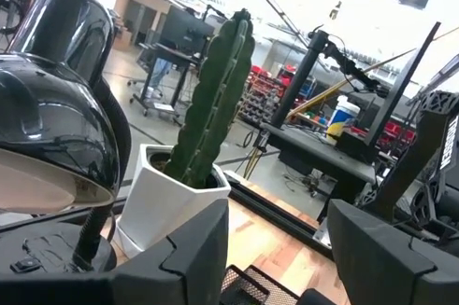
The lateral shift required before the jaws line up with the black lamp is 5.0 in to the left.
In the pointing direction, the distance still to close between the jaws and the black lamp is 2.5 in.
The gap from the gripper tips to the cactus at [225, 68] is around 11.9 in.
Looking through the wrist camera, the vertical separation between the gripper's forward line and the black lamp is 0.5 in up.
